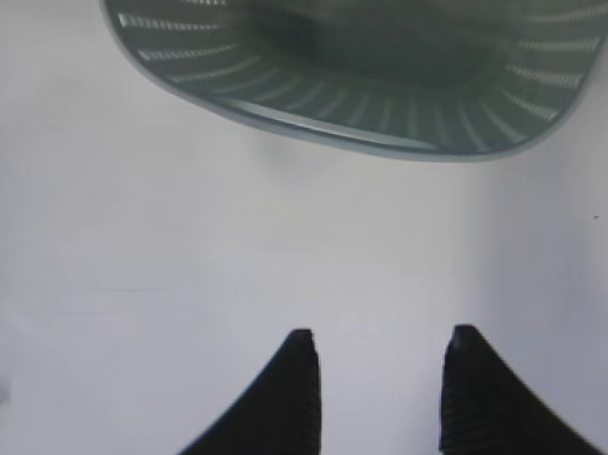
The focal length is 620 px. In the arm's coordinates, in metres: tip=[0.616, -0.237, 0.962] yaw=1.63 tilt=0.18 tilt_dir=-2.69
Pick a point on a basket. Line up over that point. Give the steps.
Basket: pixel (354, 111)
Going straight down, the gripper lands at: (395, 180)
Gap right in the image ≈ -0.014 m
Gap up in the image ≈ 0.034 m
Image right, in the arm's axes = (cos(yaw), sin(yaw)) = (cos(1.63), sin(1.63)) = (-0.059, 0.998)
Image up, in the arm's axes = (-sin(yaw), cos(yaw)) = (-0.998, -0.059)
Move = gap right × image right + gap up × image up = -0.014 × (-0.059, 0.998) + 0.034 × (-0.998, -0.059) = (-0.033, -0.016) m
Goal = tip + move = (0.616, -0.237) + (-0.033, -0.016) = (0.583, -0.253) m
Distance to move = √((-0.033)² + (-0.016)²) = 0.037 m
Lined up already (within 0.02 m)? 0.037 ≥ 0.02, so no
